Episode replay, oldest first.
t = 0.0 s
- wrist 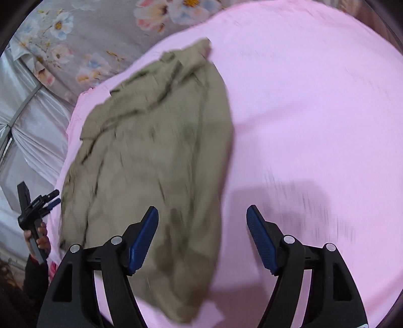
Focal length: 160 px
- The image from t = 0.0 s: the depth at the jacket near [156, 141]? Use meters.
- 0.194 m
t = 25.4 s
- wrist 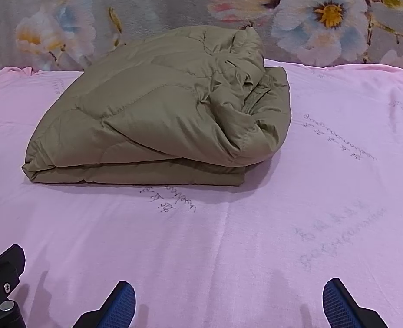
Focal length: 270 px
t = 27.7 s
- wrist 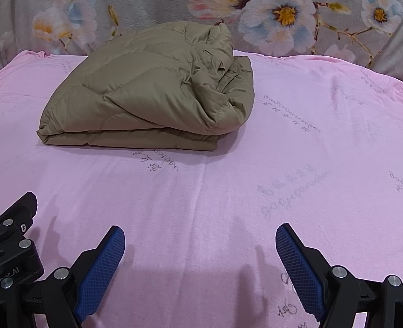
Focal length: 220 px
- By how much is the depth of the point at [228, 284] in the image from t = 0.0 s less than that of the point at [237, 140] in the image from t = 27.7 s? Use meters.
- 0.139 m
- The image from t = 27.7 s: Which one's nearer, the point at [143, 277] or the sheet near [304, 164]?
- The point at [143, 277]
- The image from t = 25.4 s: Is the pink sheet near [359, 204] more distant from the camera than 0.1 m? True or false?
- True
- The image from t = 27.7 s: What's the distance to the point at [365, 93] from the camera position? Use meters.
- 0.418 m
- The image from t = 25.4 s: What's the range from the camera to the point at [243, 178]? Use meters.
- 0.234 m
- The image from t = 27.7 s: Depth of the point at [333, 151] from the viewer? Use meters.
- 0.236 m
